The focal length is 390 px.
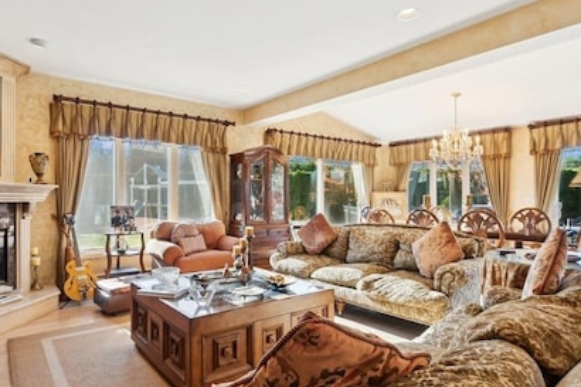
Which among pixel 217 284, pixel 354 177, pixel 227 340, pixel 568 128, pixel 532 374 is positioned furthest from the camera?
pixel 354 177

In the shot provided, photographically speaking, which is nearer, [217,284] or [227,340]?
[227,340]

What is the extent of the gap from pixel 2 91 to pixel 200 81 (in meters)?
2.12

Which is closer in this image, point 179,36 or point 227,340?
point 227,340

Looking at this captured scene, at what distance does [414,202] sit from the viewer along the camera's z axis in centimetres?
813

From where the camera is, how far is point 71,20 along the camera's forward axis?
2954 mm

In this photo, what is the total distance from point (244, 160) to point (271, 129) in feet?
3.39

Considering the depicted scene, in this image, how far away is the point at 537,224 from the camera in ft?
16.6

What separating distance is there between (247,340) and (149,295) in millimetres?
767

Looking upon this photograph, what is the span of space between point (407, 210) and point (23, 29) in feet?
22.7

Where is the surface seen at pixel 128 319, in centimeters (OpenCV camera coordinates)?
(-157, 121, 360)

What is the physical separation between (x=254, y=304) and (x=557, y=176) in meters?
5.68

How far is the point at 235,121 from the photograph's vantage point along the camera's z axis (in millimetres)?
6084

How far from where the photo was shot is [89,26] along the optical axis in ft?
10.1

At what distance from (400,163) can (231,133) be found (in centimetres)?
381

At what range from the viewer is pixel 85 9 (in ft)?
9.15

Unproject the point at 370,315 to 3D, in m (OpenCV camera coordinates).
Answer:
(0.77, 1.20, 3.92)

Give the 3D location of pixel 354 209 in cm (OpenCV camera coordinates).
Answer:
(127, 31, 797)

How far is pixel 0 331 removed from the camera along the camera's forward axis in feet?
10.5

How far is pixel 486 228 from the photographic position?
4979 mm

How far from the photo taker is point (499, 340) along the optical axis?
1170 mm

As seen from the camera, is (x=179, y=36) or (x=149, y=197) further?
(x=149, y=197)

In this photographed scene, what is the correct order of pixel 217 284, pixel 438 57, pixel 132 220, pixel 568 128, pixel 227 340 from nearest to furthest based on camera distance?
pixel 227 340, pixel 217 284, pixel 438 57, pixel 132 220, pixel 568 128
